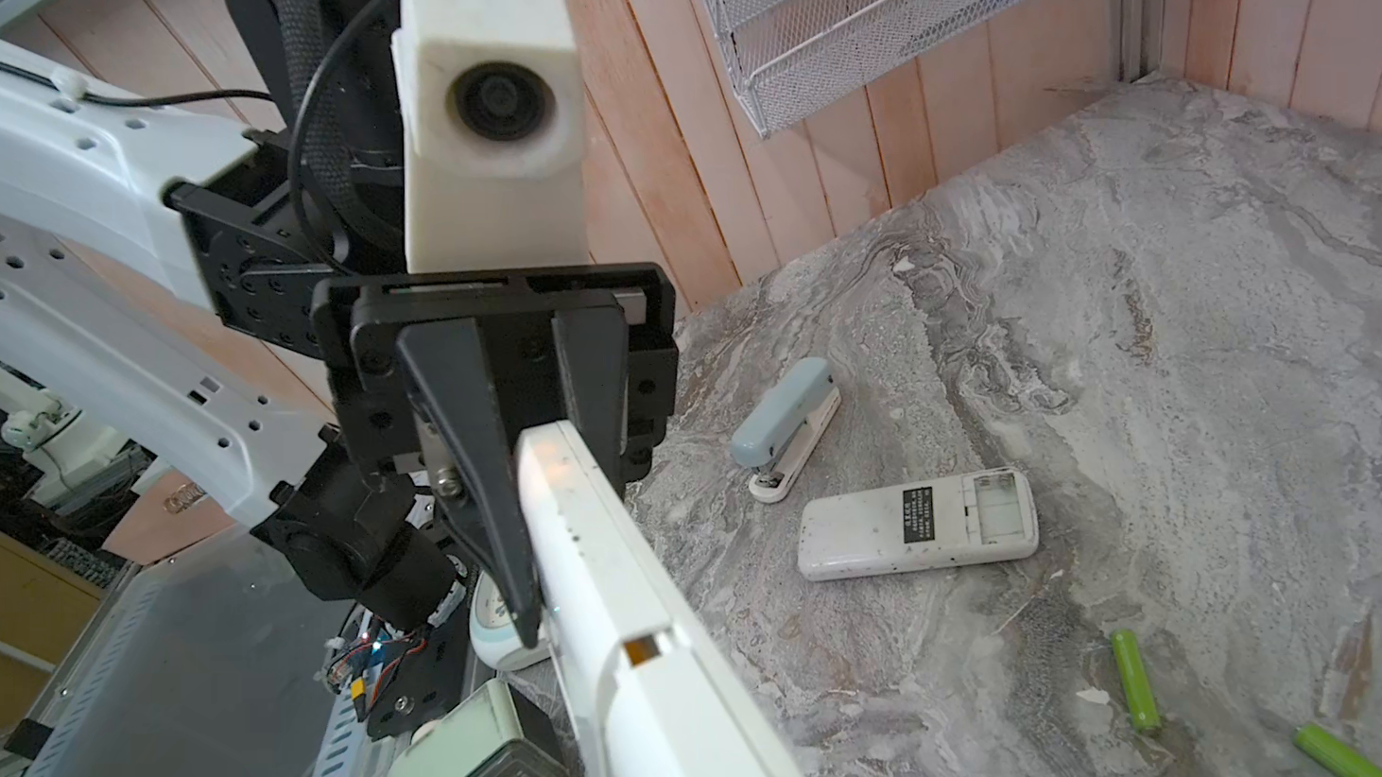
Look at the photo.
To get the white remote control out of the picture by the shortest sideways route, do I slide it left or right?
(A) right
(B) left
A
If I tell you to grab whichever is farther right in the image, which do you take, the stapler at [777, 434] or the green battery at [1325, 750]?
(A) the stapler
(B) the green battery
B
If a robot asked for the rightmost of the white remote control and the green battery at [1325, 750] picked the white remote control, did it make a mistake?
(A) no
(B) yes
B
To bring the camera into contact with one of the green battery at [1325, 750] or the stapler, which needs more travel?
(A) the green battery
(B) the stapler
B
